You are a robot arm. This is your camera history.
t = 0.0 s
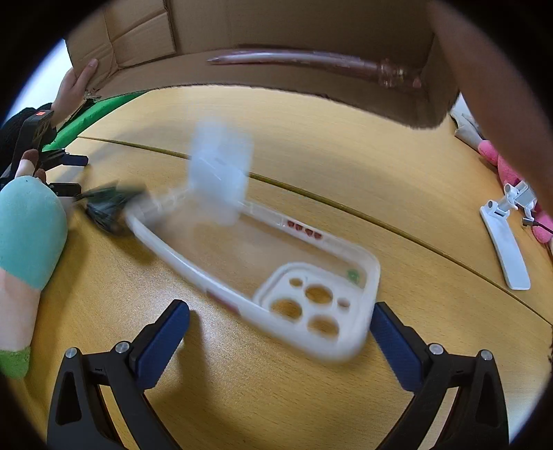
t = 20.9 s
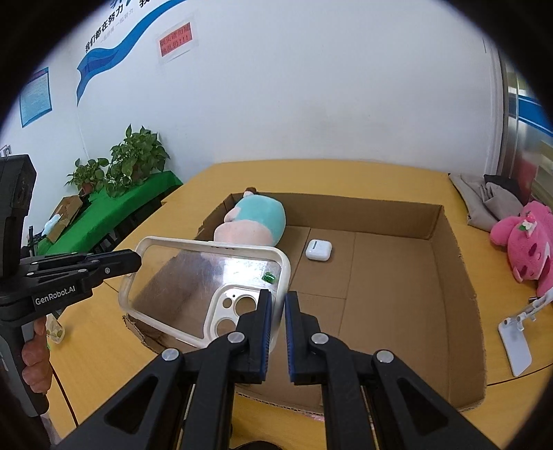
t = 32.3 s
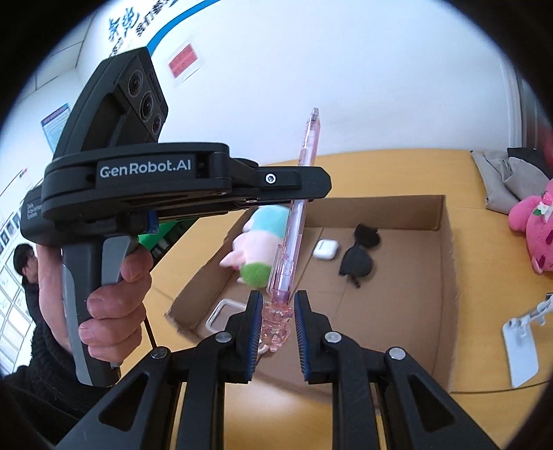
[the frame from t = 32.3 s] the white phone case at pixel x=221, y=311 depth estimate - 0.408 m.
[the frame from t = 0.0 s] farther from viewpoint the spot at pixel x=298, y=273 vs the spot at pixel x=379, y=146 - The spot at pixel x=379, y=146.
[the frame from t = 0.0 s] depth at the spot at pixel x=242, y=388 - 0.091 m.
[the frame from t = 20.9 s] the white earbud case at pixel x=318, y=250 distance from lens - 0.370 m.
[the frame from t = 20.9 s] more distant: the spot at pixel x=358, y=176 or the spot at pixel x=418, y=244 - The spot at pixel x=358, y=176.
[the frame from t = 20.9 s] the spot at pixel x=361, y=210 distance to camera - 0.385 m.
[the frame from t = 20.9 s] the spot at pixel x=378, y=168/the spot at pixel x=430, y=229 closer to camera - The spot at pixel x=430, y=229.
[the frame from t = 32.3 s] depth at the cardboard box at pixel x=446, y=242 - 0.267 m.
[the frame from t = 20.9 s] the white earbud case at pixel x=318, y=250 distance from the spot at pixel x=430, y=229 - 0.240 m.
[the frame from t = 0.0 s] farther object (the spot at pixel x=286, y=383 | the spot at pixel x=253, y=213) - The spot at pixel x=253, y=213.
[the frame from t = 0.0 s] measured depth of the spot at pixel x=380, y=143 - 0.233 m.
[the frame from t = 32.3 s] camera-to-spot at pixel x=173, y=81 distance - 0.869 m.
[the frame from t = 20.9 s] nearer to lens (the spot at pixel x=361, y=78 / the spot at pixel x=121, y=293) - The spot at pixel x=121, y=293.
